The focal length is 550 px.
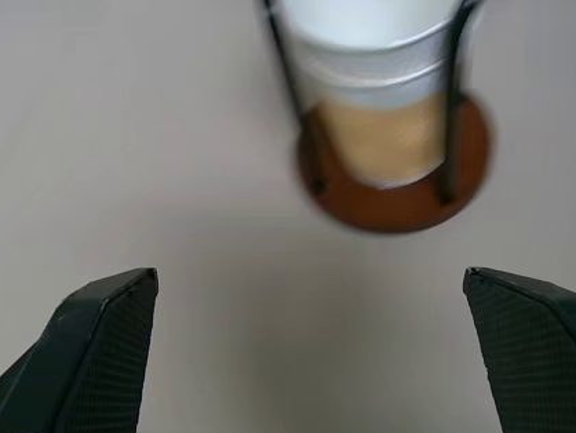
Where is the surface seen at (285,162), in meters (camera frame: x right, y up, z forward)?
(-0.002, 0.030, 0.305)

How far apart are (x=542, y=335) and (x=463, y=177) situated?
204 mm

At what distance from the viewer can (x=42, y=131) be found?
0.357m

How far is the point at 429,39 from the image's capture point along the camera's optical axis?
19.5cm

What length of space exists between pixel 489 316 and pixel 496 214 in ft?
0.595

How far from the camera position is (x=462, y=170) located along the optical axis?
10.81 inches

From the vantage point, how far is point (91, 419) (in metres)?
0.065

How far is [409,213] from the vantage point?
0.272 m

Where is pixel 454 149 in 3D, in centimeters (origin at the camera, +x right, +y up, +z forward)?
(7.5, 3.0, 25.4)

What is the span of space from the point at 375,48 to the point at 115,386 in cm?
15.8

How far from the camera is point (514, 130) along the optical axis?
0.935 feet

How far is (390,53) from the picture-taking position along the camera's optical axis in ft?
0.645

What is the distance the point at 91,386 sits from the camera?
0.216 ft

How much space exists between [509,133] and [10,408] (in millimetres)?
275

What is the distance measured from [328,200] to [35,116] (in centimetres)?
21.7

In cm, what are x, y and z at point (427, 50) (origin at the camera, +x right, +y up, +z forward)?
(4.9, 5.9, 19.9)

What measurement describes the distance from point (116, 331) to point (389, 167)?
20.8cm

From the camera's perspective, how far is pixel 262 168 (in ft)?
1.004
